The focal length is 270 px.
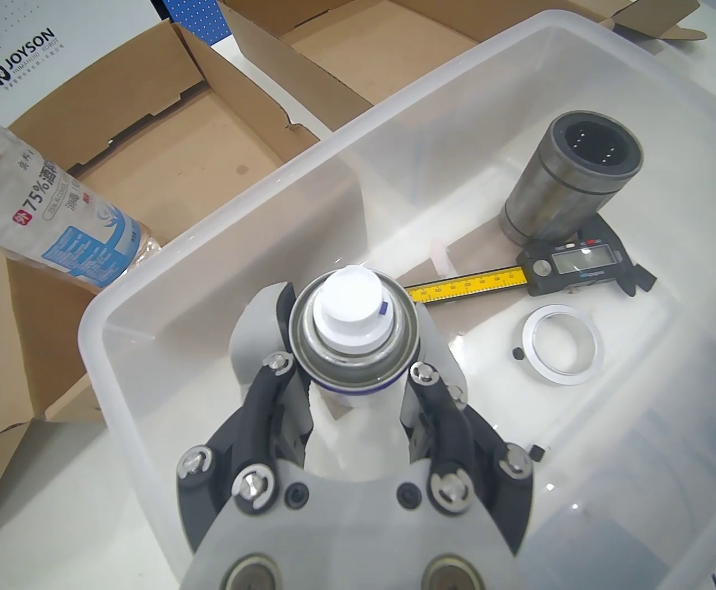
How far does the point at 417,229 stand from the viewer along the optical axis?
20.6 cm

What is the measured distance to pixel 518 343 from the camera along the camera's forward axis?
17.1cm

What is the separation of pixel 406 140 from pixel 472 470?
0.147 metres

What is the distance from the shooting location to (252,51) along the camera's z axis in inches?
10.94

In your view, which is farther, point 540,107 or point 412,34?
point 412,34

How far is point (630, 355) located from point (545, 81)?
18.5 centimetres

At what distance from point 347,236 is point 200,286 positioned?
9.1 cm

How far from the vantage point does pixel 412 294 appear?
0.181m

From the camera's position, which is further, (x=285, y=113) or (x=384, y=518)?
(x=285, y=113)

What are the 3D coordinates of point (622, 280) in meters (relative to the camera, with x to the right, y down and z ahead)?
(0.180, -0.018, 0.168)

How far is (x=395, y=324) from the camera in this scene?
102 mm

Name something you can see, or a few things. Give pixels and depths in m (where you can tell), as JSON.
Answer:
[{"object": "small black screw", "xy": [519, 352], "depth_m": 0.167}, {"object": "yellow scale", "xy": [524, 272], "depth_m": 0.175}, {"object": "upright spray can", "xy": [353, 314], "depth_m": 0.088}, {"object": "clear bottle", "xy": [60, 222]}, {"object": "steel cylinder sleeve", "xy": [566, 178], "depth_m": 0.135}, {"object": "flat metal ring", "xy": [563, 343]}]

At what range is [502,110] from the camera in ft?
0.561

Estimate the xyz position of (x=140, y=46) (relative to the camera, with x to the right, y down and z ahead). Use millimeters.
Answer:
(-217, -266, 244)

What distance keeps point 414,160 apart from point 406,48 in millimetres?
239

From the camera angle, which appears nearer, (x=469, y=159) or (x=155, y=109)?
(x=469, y=159)

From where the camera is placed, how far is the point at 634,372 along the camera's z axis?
157mm

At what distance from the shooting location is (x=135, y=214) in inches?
9.78
